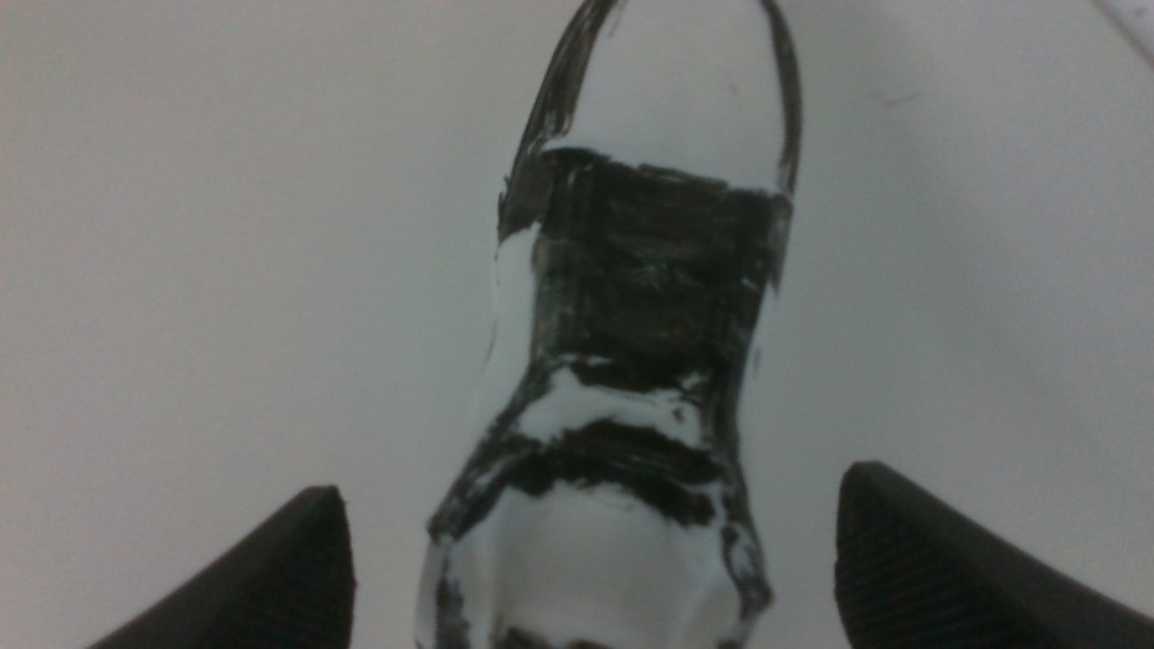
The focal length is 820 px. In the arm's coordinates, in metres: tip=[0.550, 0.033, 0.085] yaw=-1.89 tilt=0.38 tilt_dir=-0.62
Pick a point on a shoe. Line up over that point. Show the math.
Shoe: at (631, 343)
Spot straight below the gripper: (604, 537)
Offset right in the picture ≈ 0.007 m
Offset up in the picture ≈ 0.027 m
Picture right, in the arm's axes = (cos(yaw), sin(yaw)) = (cos(-1.89), sin(-1.89)) = (-0.314, -0.949)
Picture up, in the arm's axes = (-sin(yaw), cos(yaw)) = (0.949, -0.314)
Move = offset right * picture right + offset up * picture up = 0.007 * (-0.314, -0.949) + 0.027 * (0.949, -0.314) = (0.023, -0.015) m
Goal = tip + move = (0.550, 0.033) + (0.023, -0.015) = (0.573, 0.018) m
Distance to move = sqrt(0.023^2 + (-0.015)^2) = 0.027 m
Lined up before moving (within 0.02 m)? 0.027 >= 0.02, so no
